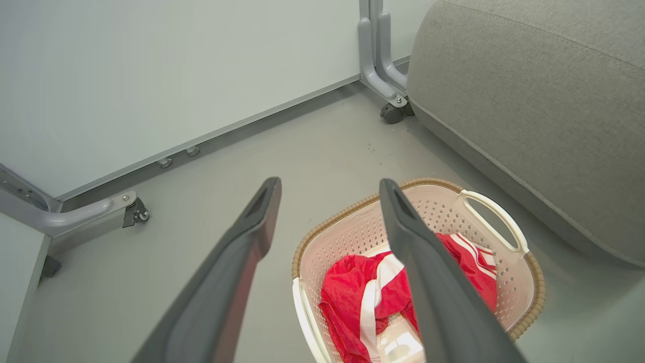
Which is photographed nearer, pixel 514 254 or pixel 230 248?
pixel 230 248

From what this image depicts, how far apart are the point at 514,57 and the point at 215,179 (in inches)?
27.87

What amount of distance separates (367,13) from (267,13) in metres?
0.284

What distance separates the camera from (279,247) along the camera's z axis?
0.535 meters

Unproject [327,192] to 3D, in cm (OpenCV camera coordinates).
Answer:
(1.2, 4.7, 61.0)

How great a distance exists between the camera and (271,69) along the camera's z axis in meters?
0.668

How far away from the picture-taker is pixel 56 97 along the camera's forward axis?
0.493 m

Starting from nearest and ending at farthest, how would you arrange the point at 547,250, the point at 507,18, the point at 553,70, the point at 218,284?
the point at 218,284
the point at 553,70
the point at 507,18
the point at 547,250

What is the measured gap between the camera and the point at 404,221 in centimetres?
8.4

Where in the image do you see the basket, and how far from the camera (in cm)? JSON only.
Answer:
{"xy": [352, 207], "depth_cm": 38.6}

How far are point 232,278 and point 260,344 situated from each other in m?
0.460

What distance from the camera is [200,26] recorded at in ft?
1.753

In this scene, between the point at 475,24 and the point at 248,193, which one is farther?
the point at 248,193

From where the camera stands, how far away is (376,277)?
0.392m

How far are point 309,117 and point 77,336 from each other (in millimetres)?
776

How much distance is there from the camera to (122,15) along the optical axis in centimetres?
46.2

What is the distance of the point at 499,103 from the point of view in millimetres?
399

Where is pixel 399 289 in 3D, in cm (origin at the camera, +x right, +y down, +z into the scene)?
(12.4, 18.7, 39.3)
